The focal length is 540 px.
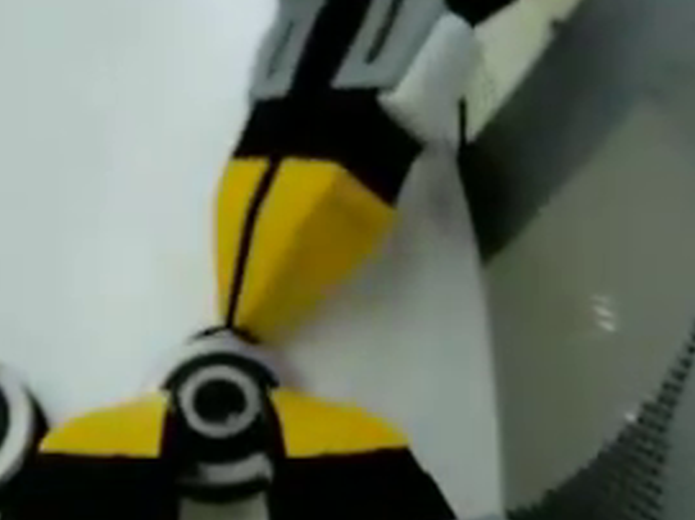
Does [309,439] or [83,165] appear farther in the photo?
[83,165]

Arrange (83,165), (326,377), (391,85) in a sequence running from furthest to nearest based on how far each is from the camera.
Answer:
(83,165), (326,377), (391,85)

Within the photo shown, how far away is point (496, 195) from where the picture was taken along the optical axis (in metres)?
0.237

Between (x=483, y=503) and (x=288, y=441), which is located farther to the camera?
(x=483, y=503)

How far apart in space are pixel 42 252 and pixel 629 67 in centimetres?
22.7

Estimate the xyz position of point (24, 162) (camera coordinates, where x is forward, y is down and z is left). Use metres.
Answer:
(0.194, -0.037, 0.133)

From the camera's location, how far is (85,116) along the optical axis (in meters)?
0.217

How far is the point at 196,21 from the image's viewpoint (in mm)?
281

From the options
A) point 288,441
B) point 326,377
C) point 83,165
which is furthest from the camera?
point 83,165

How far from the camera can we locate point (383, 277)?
188 mm

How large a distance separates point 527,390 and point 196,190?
15.1 centimetres

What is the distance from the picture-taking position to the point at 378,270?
0.622 feet

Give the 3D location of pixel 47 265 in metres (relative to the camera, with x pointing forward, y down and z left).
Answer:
(0.168, 0.005, 0.102)

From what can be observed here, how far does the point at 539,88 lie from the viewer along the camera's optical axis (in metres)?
0.212

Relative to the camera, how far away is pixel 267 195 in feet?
0.457

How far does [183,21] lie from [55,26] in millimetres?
79

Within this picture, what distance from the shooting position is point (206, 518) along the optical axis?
0.130 meters

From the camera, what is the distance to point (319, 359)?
0.542ft

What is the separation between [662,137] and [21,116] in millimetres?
270

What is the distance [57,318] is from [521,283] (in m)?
0.176

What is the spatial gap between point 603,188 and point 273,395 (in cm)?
14.9

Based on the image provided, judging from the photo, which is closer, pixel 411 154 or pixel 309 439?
pixel 309 439

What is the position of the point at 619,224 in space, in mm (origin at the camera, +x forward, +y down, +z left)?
(186, -8, -102)
